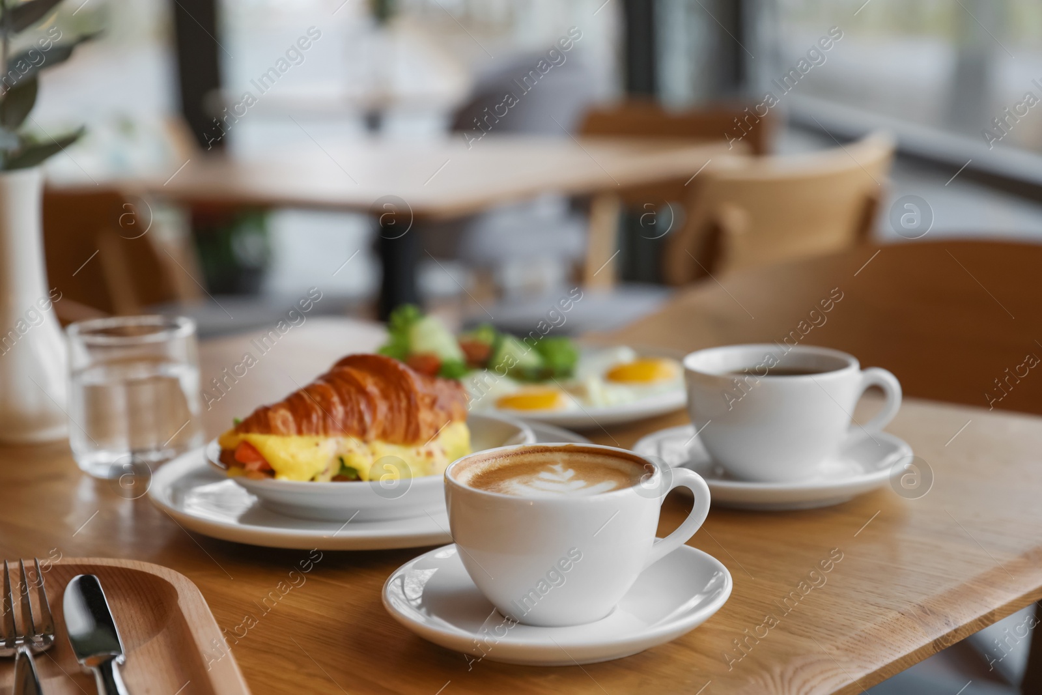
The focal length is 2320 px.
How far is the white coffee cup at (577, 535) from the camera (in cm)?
111.2
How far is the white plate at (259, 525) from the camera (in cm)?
124.3
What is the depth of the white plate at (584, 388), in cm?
142.2
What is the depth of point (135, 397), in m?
1.38
